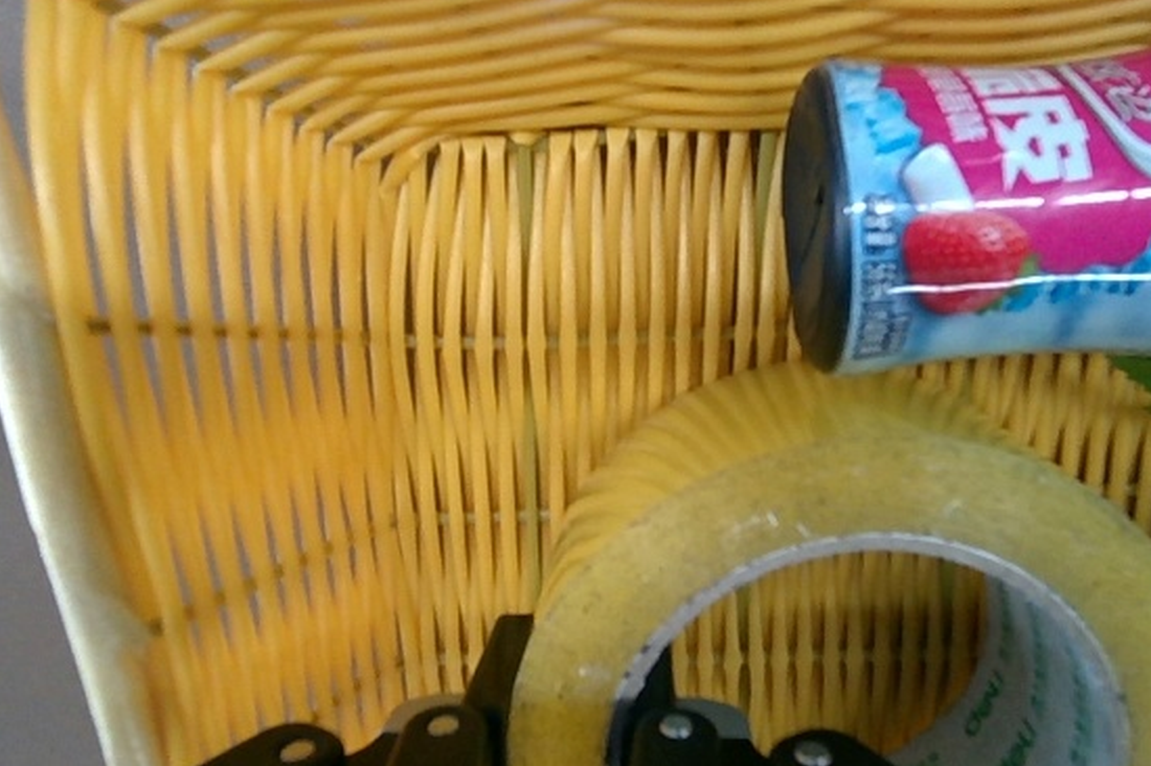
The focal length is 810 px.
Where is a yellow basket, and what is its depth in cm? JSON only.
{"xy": [279, 392], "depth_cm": 14.2}
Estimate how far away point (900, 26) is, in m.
0.121
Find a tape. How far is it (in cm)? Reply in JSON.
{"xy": [658, 536], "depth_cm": 11.3}
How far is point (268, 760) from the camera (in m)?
0.107
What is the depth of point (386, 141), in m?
0.145
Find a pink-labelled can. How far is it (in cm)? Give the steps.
Position in the image: (1053, 204)
Edges: (1041, 68), (1051, 351)
Span in the image = sqrt((1051 - 1041)^2 + (351 - 68)^2) = 283 px
Actual span ≈ 4.0 cm
Depth = focal length * actual span / span in the image = 810 * 4.0 / 283 = 11.4 cm
